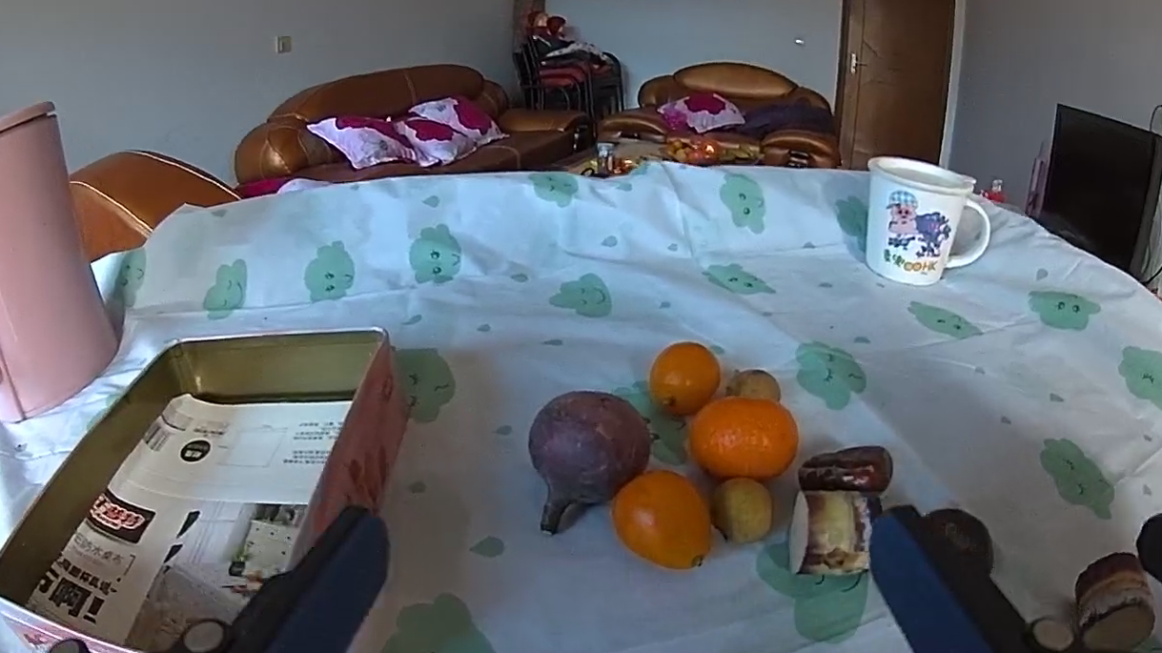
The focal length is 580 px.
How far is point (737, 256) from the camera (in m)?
0.51
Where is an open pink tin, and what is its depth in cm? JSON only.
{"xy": [196, 484], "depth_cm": 22.9}
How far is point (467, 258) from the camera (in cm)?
46.3
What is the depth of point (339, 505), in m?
0.19
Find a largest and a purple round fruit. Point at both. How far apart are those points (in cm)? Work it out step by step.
Largest: at (743, 438), depth ≈ 23.4 cm
Purple round fruit: at (587, 446), depth ≈ 21.9 cm
Difference in the image plane ≈ 6.2 cm
Depth difference = 23.4 - 21.9 = 1.5 cm
Total distance = √(difference in the image plane² + depth difference²) = √(6.2² + 1.5²) = 6.4 cm
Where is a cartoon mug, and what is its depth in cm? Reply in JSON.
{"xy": [914, 230], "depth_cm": 44.7}
